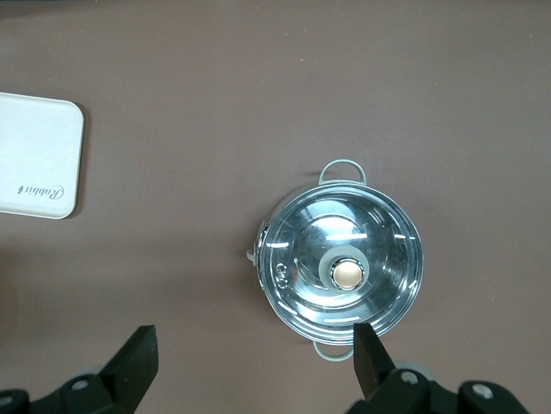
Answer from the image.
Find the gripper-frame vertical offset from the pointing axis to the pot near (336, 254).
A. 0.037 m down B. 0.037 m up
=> A
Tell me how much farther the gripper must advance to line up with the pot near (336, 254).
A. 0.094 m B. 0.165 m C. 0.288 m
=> C
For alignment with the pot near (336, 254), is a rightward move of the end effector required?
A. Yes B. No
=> A
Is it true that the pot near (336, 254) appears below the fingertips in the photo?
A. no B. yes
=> A
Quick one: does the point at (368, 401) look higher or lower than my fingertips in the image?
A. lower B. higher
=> A
